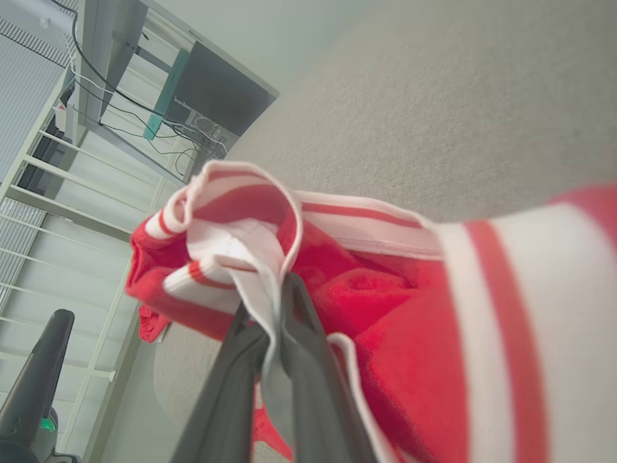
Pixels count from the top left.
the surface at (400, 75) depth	22.5 cm
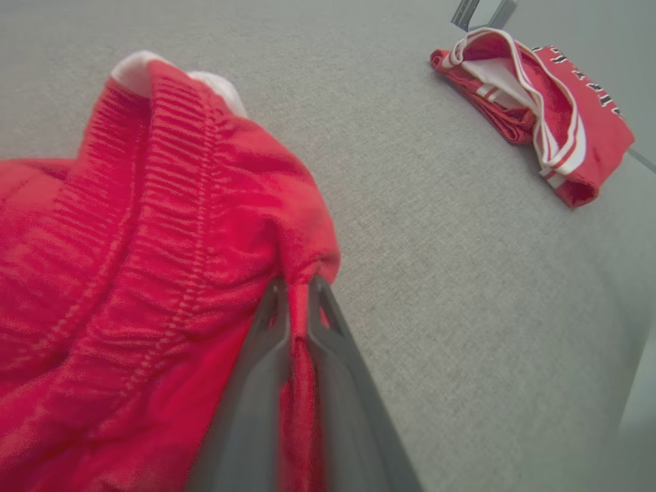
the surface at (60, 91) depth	18.2 cm
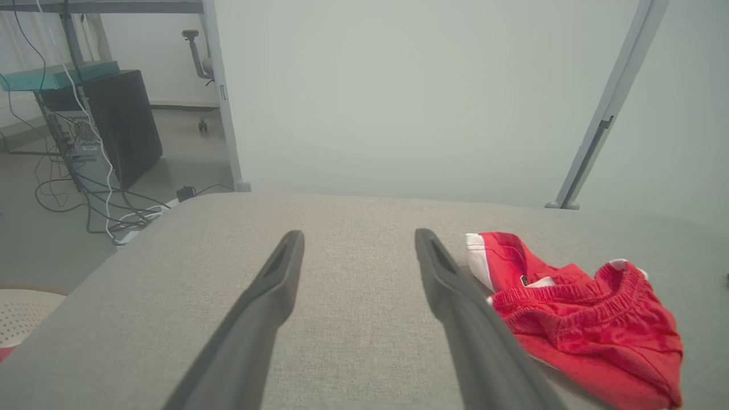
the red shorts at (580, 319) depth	24.0 cm
